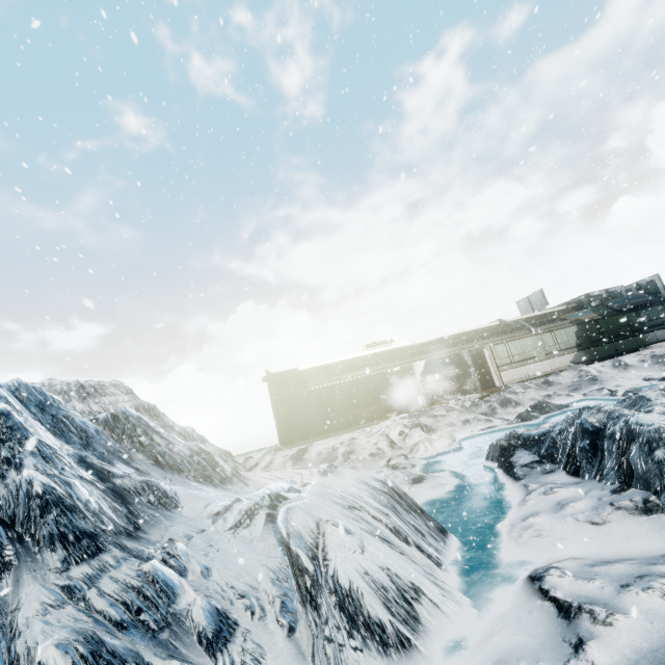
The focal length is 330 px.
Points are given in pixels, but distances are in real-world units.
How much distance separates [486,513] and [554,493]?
4.68 feet

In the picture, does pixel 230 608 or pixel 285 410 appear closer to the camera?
pixel 230 608

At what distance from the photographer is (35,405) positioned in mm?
7637

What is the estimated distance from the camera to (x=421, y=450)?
12.3m

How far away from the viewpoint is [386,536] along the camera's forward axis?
15.5 feet

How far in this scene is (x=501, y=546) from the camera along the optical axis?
506cm

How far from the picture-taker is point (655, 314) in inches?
947

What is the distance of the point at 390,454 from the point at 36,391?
10918 mm

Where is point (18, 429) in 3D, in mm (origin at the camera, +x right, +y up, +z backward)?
(-5469, -1690, -5785)

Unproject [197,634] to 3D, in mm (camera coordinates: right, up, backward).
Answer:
(-1488, -3337, -3676)

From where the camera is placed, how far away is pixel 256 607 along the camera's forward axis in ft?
13.4

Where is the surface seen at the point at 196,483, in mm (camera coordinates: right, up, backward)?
(-3098, -3455, -7598)

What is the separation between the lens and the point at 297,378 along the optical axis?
814 inches

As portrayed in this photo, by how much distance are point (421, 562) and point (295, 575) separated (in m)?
1.74

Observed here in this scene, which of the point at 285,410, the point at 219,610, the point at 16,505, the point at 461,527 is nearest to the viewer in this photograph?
the point at 219,610

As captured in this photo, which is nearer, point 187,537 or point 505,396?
point 187,537

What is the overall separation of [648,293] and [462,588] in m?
32.5

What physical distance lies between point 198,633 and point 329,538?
1.70m

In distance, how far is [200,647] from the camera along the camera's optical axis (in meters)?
3.57

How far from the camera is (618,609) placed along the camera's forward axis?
9.66 feet

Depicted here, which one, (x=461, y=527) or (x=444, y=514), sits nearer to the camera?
(x=461, y=527)

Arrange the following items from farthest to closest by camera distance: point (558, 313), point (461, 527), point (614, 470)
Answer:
point (558, 313), point (461, 527), point (614, 470)

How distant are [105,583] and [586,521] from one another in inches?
252
